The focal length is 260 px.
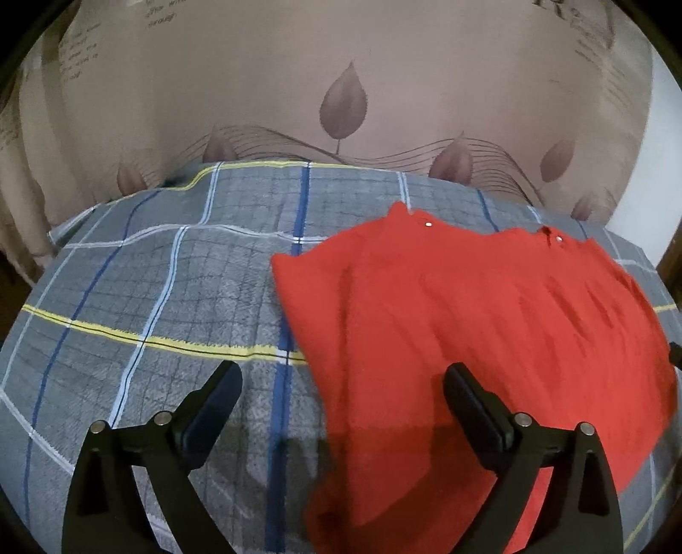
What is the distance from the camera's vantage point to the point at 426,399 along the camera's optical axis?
0.347 feet

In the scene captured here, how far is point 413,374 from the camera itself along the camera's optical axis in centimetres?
11.4

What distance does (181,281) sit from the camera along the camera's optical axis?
17.1 cm

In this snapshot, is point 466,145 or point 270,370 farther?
point 466,145

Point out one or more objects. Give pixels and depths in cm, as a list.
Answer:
- checked blanket (149,298): 16.1 cm

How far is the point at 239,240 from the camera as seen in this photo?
20.0cm

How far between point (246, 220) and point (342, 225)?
0.087 meters

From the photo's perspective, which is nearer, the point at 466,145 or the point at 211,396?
the point at 211,396

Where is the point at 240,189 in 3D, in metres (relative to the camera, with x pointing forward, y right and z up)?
(0.243, -0.104, 0.101)

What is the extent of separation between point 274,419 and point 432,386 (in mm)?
77

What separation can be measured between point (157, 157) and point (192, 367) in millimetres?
293

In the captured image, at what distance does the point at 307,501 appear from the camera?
8.8 centimetres

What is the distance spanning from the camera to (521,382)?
0.107 meters

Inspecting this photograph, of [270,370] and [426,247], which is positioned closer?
[270,370]

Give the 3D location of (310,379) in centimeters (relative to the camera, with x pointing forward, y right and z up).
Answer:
(13.2, -1.7, -4.8)

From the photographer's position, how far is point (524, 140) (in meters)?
0.226

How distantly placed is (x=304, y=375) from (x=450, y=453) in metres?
0.083

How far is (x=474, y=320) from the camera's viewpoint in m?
0.133
